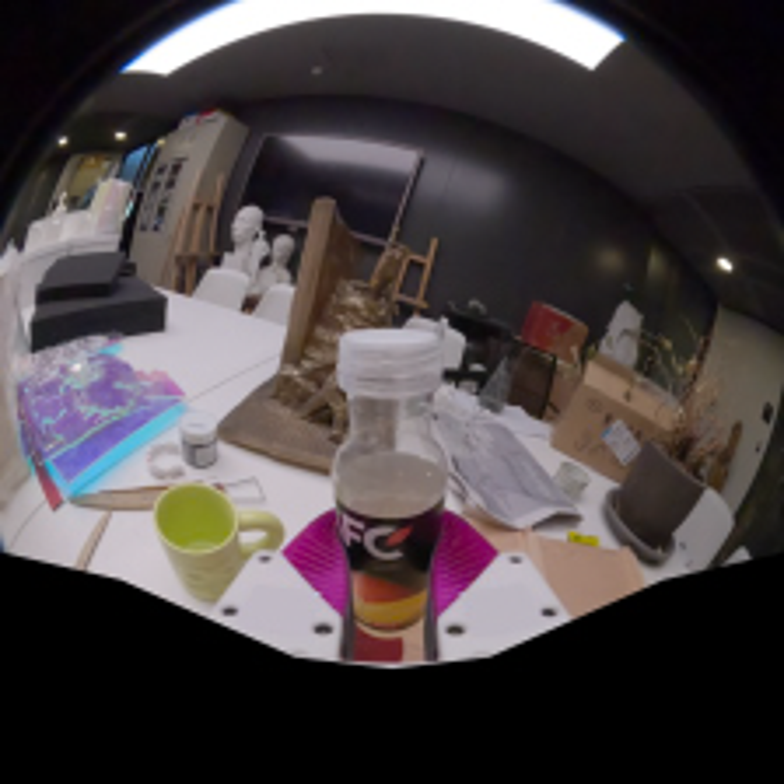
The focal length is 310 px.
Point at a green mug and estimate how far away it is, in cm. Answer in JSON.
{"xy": [197, 526], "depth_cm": 23.2}
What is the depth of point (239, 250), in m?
2.06
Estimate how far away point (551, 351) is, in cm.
189.4
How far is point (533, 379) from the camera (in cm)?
205.5
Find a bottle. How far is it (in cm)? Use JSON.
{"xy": [390, 470], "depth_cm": 9.9}
